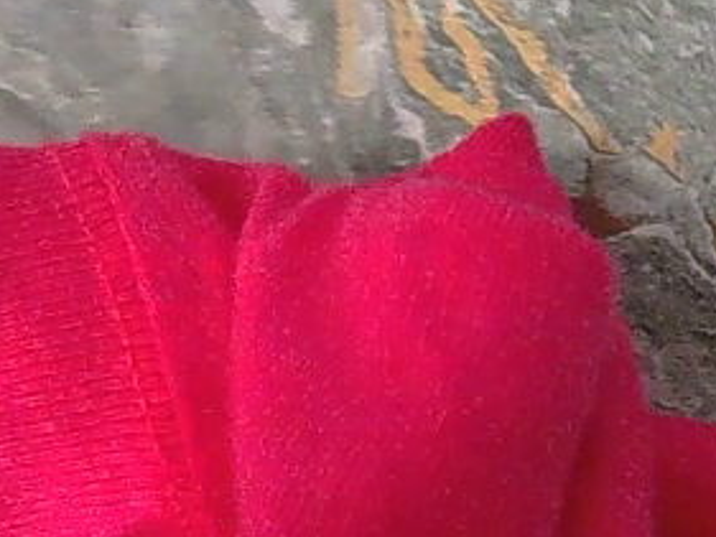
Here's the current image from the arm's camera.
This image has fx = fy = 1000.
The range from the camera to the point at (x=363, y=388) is 7 cm.
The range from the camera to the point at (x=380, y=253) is 7 cm.
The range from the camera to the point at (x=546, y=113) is 10 cm.
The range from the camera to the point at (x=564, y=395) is 7 cm.
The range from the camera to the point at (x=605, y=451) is 7 cm.
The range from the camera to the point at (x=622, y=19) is 10 cm.
